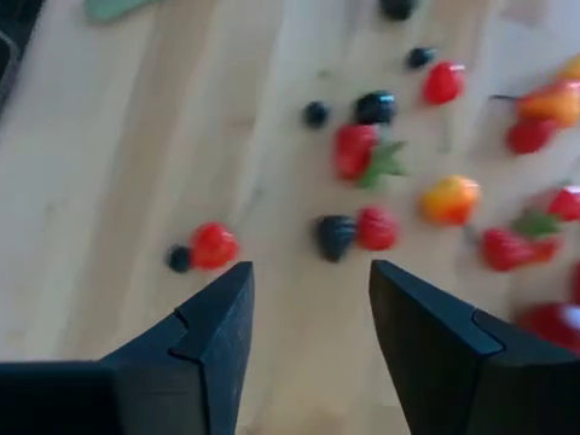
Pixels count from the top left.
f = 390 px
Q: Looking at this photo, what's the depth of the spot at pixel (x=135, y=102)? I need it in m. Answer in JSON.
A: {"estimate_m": 0.231}
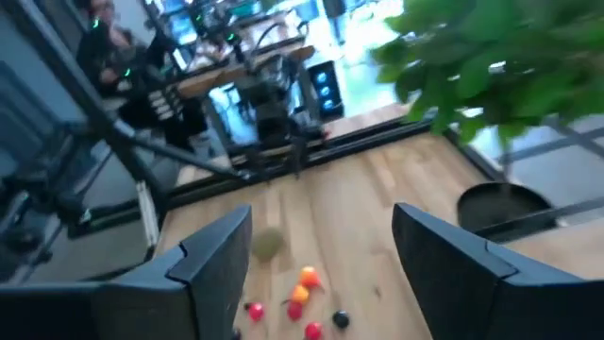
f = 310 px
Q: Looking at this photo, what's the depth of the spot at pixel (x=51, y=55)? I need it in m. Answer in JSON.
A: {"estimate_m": 0.563}
